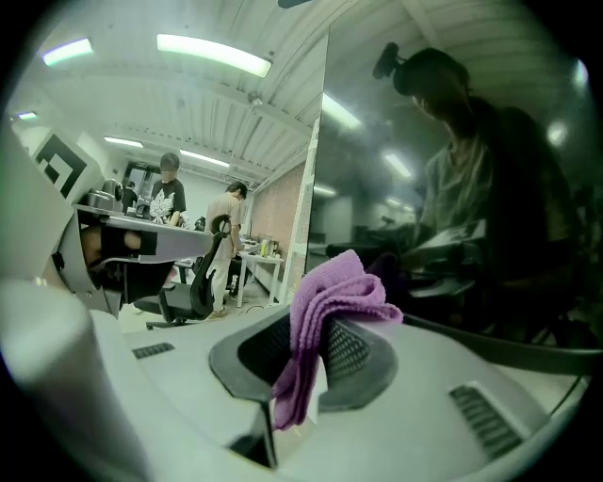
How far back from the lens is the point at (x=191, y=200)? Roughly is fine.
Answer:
Roughly 370 cm.
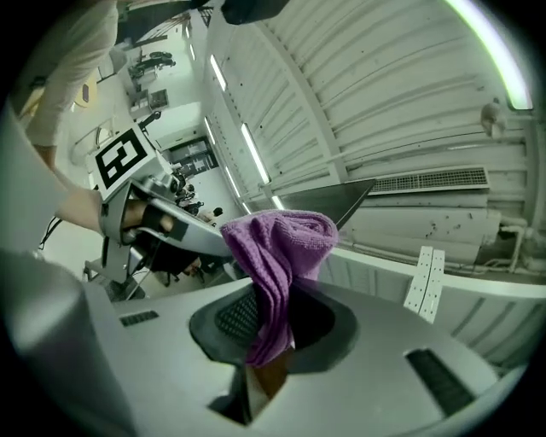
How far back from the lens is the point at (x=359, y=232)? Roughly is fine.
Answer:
Roughly 121 cm.
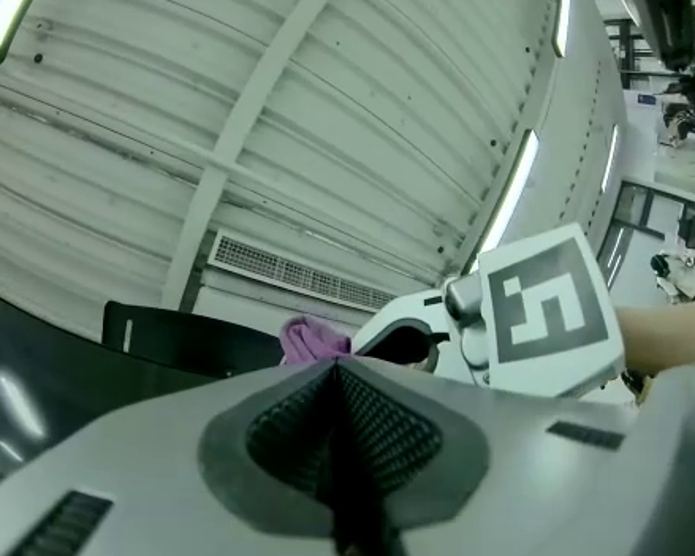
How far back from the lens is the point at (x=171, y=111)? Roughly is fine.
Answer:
Roughly 79 cm.
